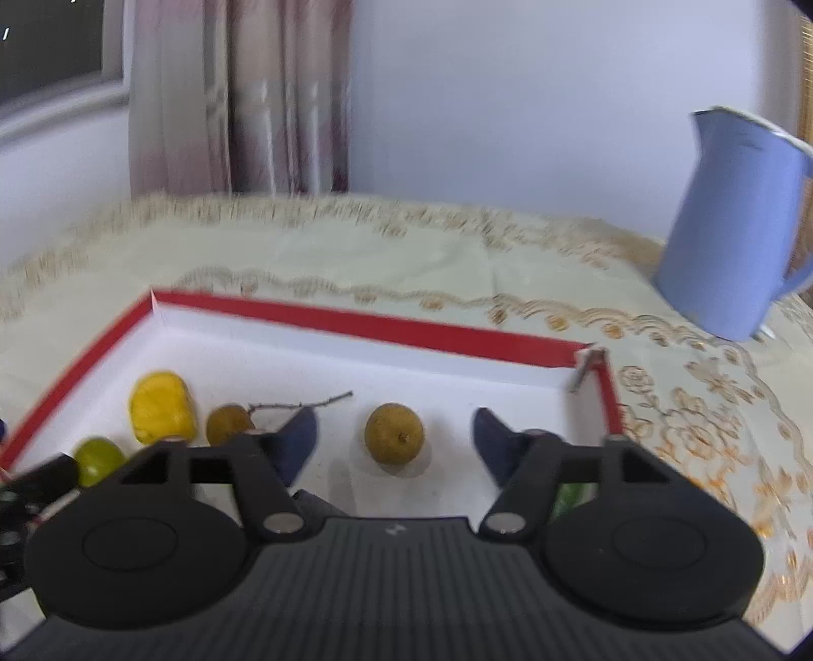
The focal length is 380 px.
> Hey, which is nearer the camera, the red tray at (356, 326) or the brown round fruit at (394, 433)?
the brown round fruit
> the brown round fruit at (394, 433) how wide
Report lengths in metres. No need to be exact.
0.03 m
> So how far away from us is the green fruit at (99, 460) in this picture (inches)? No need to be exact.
5 in
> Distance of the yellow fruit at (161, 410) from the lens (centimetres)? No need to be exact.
17 cm
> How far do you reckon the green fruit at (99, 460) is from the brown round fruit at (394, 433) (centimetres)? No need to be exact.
15 cm
